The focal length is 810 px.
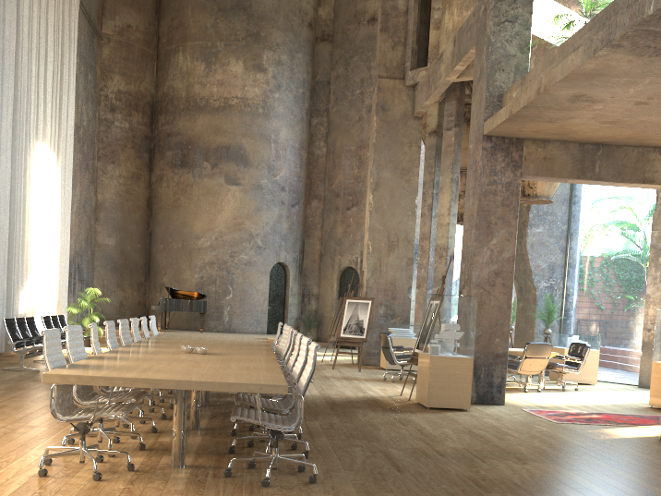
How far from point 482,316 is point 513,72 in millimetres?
3477

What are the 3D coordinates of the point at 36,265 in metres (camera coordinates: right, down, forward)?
(-6.33, 0.38, 17.49)

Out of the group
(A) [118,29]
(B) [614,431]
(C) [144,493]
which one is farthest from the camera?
(A) [118,29]

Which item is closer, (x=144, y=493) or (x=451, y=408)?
(x=144, y=493)

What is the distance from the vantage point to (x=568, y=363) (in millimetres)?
15265

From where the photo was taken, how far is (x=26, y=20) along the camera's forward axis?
54.3 ft

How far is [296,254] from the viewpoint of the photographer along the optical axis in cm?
2632

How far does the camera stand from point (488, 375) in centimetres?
1172

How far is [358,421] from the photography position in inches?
360

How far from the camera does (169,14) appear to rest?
26.2m

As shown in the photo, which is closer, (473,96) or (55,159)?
(473,96)

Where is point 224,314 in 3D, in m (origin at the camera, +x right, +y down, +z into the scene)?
(-3.23, 2.03, 24.69)

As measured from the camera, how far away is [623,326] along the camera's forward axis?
3361cm

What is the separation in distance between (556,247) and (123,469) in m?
14.5

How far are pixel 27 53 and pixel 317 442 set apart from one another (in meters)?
12.1

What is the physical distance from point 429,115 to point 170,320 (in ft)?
33.9

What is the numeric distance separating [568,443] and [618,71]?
3856 millimetres

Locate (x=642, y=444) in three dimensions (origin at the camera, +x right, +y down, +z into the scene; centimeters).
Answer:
(338, 211, 861)

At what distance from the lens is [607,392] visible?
15044 millimetres

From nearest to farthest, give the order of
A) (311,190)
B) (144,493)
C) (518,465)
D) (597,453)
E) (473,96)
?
1. (144,493)
2. (518,465)
3. (597,453)
4. (473,96)
5. (311,190)

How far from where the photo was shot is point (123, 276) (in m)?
25.3

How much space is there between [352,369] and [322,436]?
909 centimetres

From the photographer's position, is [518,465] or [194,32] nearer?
[518,465]
